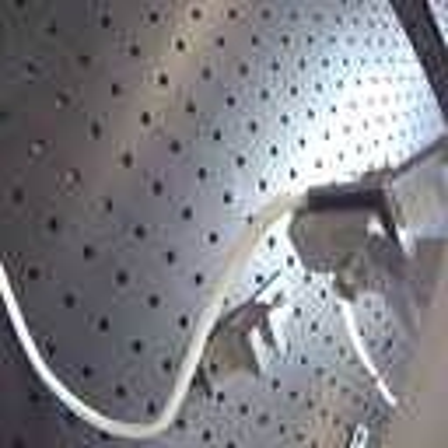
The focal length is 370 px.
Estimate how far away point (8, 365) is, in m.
0.18
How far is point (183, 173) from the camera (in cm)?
24.6
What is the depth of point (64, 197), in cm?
20.0
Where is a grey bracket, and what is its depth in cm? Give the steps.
Location: (243, 344)
Edges: (209, 383), (291, 301)
Apparent span = sqrt((291 - 209)^2 + (383 - 301)^2) = 116 px
Actual span ≈ 8.6 cm
Depth = focal length * actual span / apparent span = 370 * 8.6 / 116 = 27.4 cm
